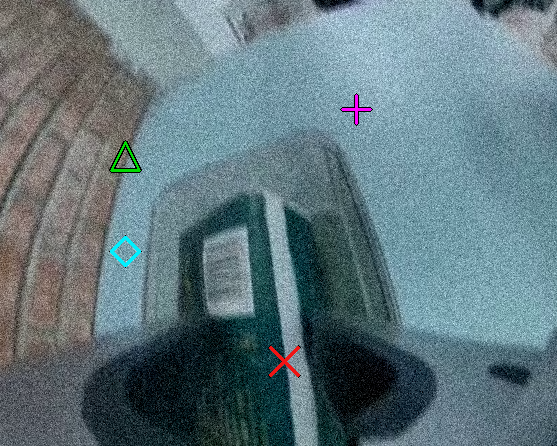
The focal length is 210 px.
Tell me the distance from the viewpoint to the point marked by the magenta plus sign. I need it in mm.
Around 228 mm
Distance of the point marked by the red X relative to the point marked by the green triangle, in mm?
Around 483 mm
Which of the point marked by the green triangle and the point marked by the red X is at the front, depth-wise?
The point marked by the red X
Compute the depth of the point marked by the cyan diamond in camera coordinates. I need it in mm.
Around 278 mm
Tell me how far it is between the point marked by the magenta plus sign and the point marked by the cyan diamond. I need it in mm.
Around 373 mm
